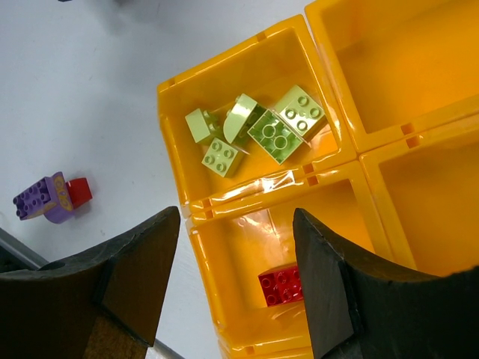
The purple studded plastic brick at [47, 197] would end up on which side, left or right, if the picture were turned through 180°? Answer: right
To tow the red studded plastic brick at [280, 282] over to the purple studded plastic brick at [47, 197], which way should the robot drag it, right or left? Answer: left
